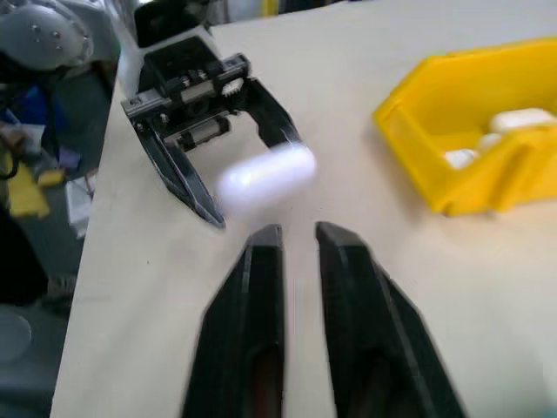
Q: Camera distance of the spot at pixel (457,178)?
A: 217 millimeters
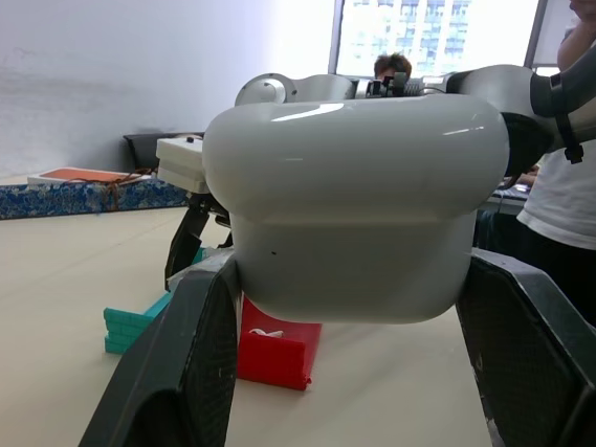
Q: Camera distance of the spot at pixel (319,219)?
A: 80 millimeters
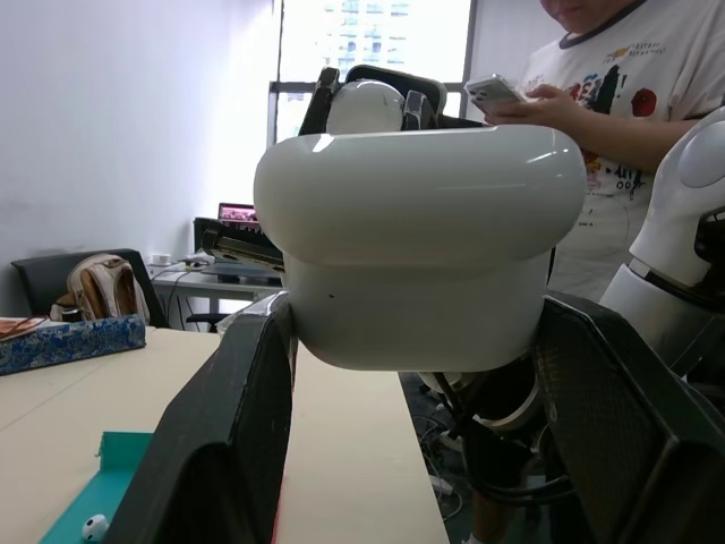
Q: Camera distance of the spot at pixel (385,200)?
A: 72 millimeters
